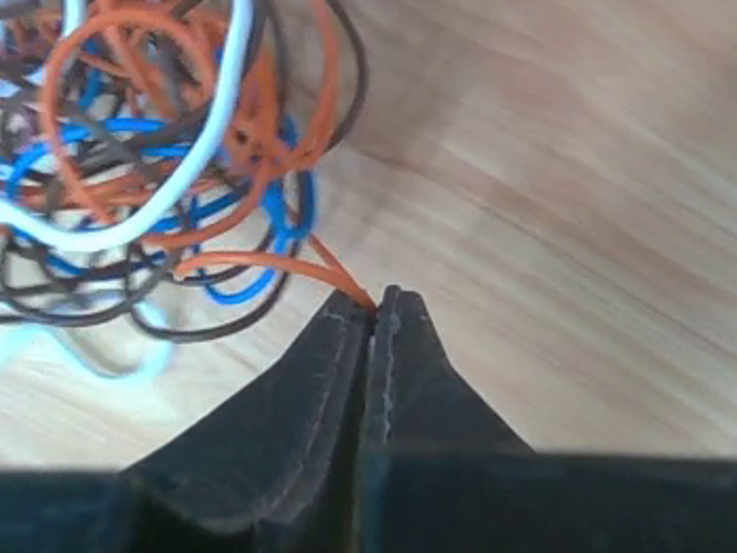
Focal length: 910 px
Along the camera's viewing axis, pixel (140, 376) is 21.1 cm out.
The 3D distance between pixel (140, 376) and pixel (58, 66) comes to 8.7 cm.
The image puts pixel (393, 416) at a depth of 9.0 cm.
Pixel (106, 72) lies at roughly 15.4 cm from the camera.
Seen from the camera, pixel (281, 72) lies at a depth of 17.1 cm.
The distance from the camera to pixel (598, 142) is 16.4 cm.
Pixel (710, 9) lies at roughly 15.0 cm from the camera.
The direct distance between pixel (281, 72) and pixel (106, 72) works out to 3.3 cm.
